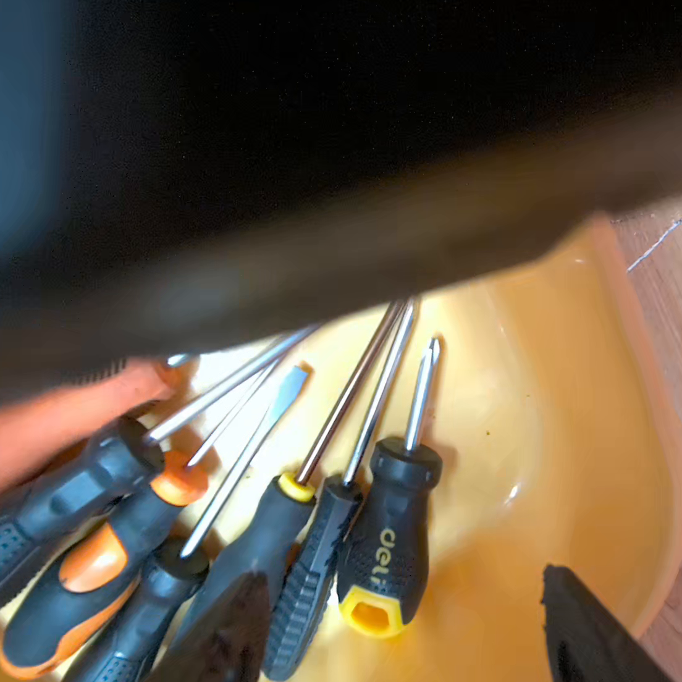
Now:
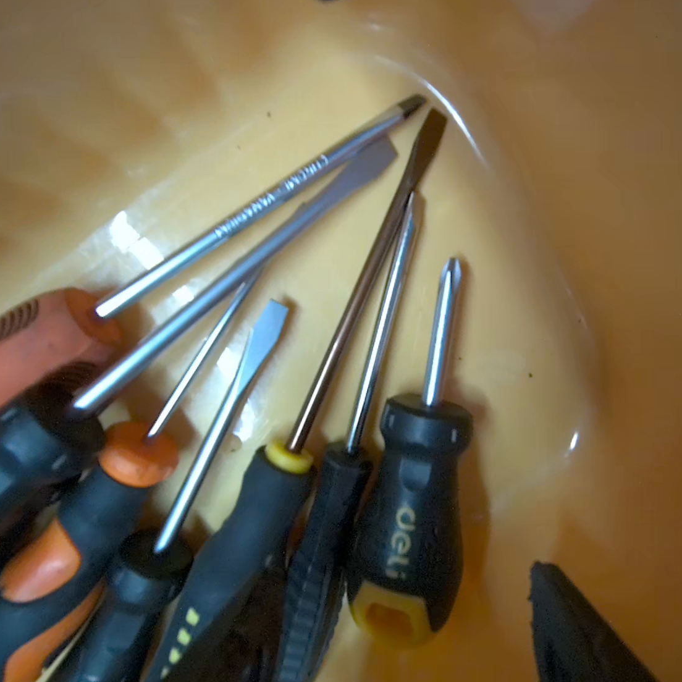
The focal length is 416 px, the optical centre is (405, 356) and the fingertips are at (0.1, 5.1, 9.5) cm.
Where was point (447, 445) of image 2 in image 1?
[421, 482]
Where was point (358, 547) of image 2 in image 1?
[348, 559]
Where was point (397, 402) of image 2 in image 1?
[385, 447]
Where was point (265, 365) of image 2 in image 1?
[285, 415]
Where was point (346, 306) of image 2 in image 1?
[353, 372]
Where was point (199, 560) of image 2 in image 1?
[215, 566]
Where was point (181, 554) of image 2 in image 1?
[202, 560]
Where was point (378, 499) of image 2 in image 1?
[366, 522]
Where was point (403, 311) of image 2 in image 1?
[398, 377]
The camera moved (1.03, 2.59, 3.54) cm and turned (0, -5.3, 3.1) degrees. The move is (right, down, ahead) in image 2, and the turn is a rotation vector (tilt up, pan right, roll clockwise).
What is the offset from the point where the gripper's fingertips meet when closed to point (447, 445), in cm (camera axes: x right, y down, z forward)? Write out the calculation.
Match in image 1: (421, 482)
Lens distortion: small, but non-square pixels can throw off triangulation
Depth by eye ≈ 13.4 cm
Right of the camera ≈ 1.3 cm
Down from the camera ≈ 2.7 cm
Offset = (right, down, depth) - fingertips = (1.3, 2.7, 13.4) - (0.1, 5.1, 9.5) = (1.2, -2.4, 3.9) cm
If I closed now, would that point be between the fingertips? no
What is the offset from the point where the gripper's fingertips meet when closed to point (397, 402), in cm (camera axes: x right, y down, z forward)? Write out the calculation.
Match in image 1: (385, 447)
Lens distortion: small, but non-square pixels can throw off triangulation
Depth by eye ≈ 13.9 cm
Right of the camera = (x - centre x) · depth / focal length = (397 - 405) · 13.9 / 416 = -0.3 cm
Down from the camera = (y - centre y) · depth / focal length = (402 - 356) · 13.9 / 416 = 1.5 cm
Offset = (right, down, depth) - fingertips = (-0.3, 1.5, 13.9) - (0.1, 5.1, 9.5) = (-0.4, -3.6, 4.4) cm
If I closed now, would that point be between the fingertips? no
